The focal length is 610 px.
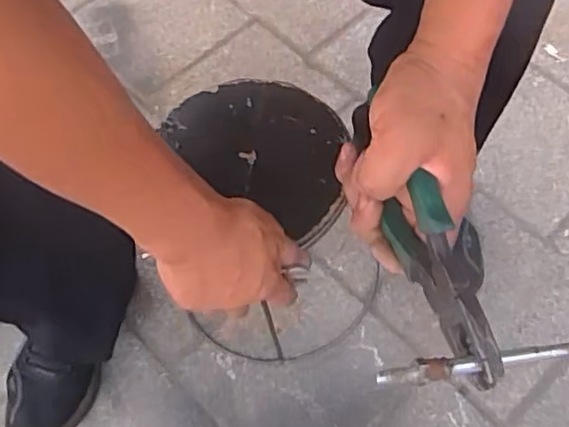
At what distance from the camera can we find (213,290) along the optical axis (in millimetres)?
504

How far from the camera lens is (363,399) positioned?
0.77 meters

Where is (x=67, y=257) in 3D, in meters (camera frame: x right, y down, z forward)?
(-0.240, 0.052, 0.711)

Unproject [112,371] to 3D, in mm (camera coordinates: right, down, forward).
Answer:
(-229, 215, 836)

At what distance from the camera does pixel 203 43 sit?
1100mm

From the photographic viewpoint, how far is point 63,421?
0.79 meters

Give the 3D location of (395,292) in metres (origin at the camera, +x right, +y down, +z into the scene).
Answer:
(0.157, 0.112, 0.835)

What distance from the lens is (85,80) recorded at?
352 millimetres

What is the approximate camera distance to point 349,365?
79.6 cm

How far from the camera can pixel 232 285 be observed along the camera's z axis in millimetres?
502

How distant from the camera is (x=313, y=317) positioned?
2.729 ft

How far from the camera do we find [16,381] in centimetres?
79.3

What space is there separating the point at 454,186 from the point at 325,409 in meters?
0.49

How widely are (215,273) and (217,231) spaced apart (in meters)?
0.04
